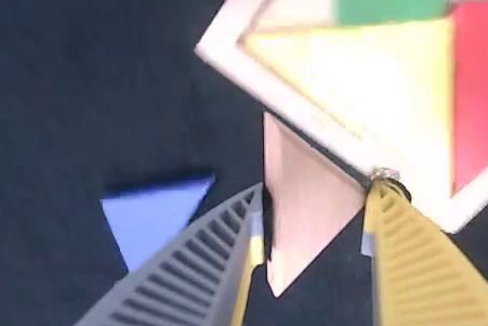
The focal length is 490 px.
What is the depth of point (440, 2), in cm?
15.8
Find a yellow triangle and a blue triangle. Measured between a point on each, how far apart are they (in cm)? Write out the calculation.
Yellow triangle: at (381, 78), depth ≈ 17.1 cm
Blue triangle: at (145, 217), depth ≈ 19.2 cm
Offset across the image ≈ 10.3 cm
Depth offset = 19.2 - 17.1 = 2.1 cm
Distance = √(offset across the image² + depth offset²) = √(10.3² + 2.1²) = 10.5 cm
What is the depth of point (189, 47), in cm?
17.3
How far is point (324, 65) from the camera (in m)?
0.17
